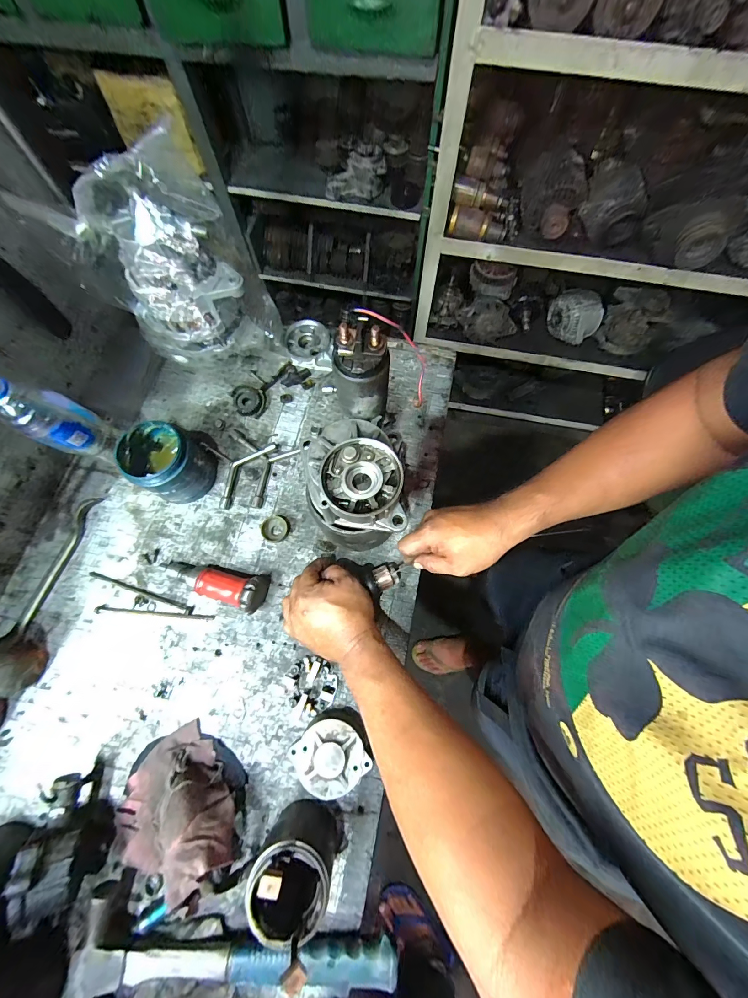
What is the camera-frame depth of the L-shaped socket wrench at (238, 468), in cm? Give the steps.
Edge pixels: (273, 443), (221, 508)
Physical span across the line of sight ≈ 13.0 cm
Span in the image = √((273 − 221)² + (508 − 443)²) = 83 px
Focal length ≈ 340 px
Distance = focal length × physical span / span in the image = 340 × 13.0 / 83 = 53.3 cm
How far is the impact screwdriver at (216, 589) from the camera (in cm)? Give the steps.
Edge pixels: (161, 566), (270, 584)
Physical span across the line of sight ≈ 15.3 cm
Span in the image = √((270 − 161)² + (584 − 566)²) = 110 px
Distance = focal length × physical span / span in the image = 340 × 15.3 / 110 = 47.3 cm
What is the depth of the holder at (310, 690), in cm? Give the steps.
Edge pixels: (310, 655), (310, 717)
Physical span across the line of sight ≈ 8.1 cm
Span in the image = 717 − 655 = 62 px
Distance = focal length × physical span / span in the image = 340 × 8.1 / 62 = 44.4 cm
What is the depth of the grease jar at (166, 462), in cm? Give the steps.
Edge pixels: (119, 437), (214, 484)
Physical span across the line of sight ≈ 15.4 cm
Span in the image = √((214 − 119)² + (484 − 437)²) = 106 px
Distance = focal length × physical span / span in the image = 340 × 15.4 / 106 = 49.4 cm
